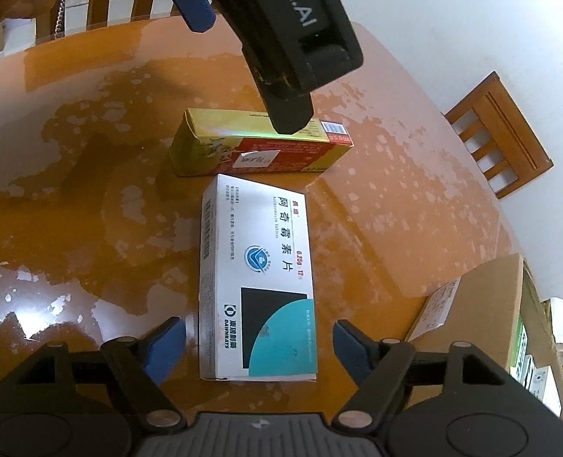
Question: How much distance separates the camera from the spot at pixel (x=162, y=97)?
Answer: 8.8 in

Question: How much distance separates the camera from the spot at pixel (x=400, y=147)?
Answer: 15.4 in

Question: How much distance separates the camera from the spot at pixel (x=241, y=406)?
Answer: 6.4 in

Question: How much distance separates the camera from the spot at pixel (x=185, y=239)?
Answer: 7.4 in

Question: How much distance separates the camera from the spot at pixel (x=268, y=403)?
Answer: 6.7 in

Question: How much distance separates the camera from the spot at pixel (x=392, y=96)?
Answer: 18.2 in

